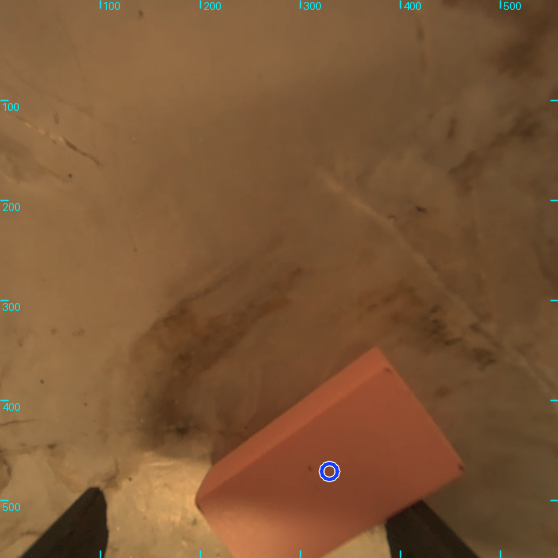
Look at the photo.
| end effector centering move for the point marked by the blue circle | right: 21 millimeters, up: 16 millimeters |
